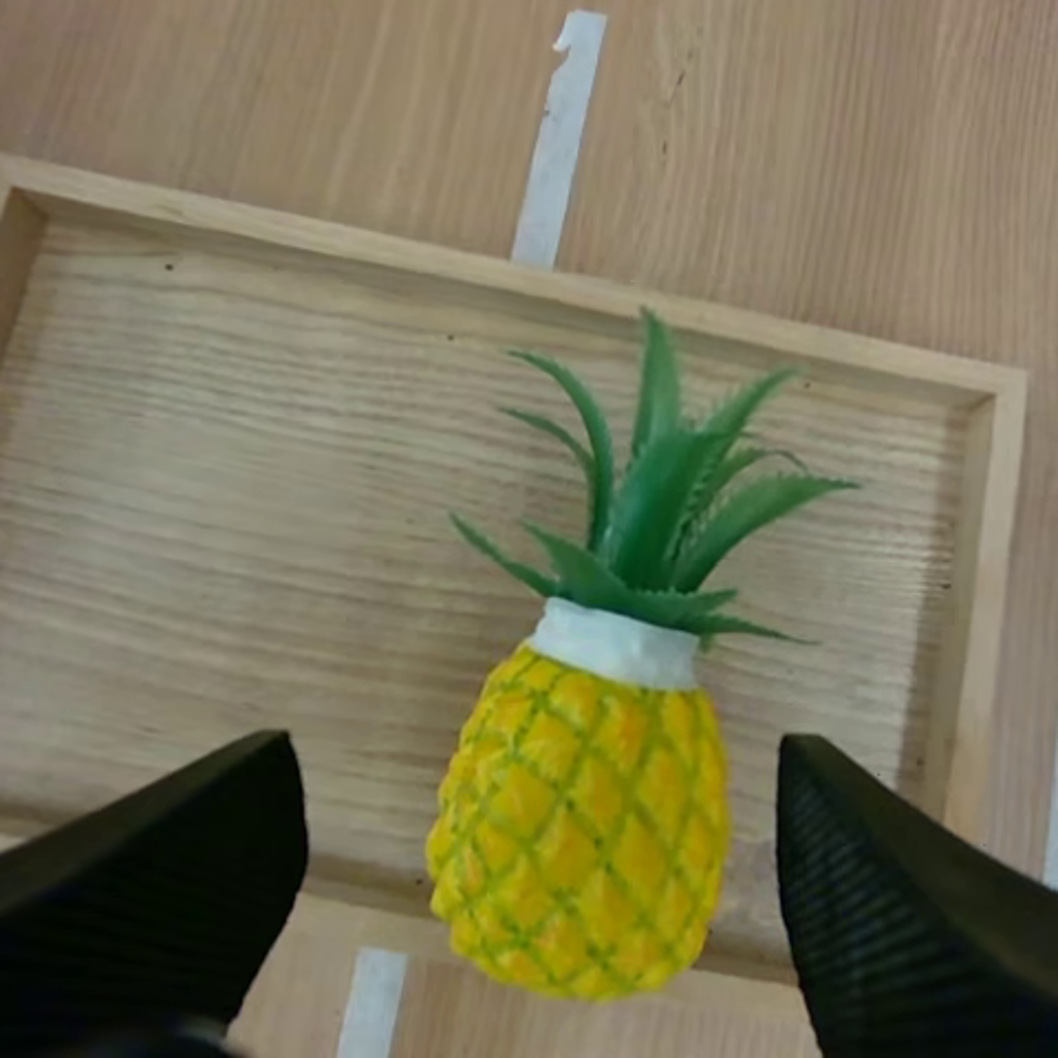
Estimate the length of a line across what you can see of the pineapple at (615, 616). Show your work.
True span ~ 11.1 cm
Opposite edges: (499, 980), (681, 411)
Span in pixels = sqrt((681 - 499)**2 + (980 - 411)**2) = 597 px
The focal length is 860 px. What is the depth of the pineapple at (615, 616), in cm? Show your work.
Depth = focal length * true span / span in pixels = 860 * 11.1 / 597 = 16.0 cm
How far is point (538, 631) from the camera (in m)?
0.169
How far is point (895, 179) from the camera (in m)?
0.242
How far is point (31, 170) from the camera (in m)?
0.205
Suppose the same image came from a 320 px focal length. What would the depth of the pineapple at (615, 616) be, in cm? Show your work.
Depth = focal length * true span / span in pixels = 320 * 11.1 / 597 = 5.9 cm
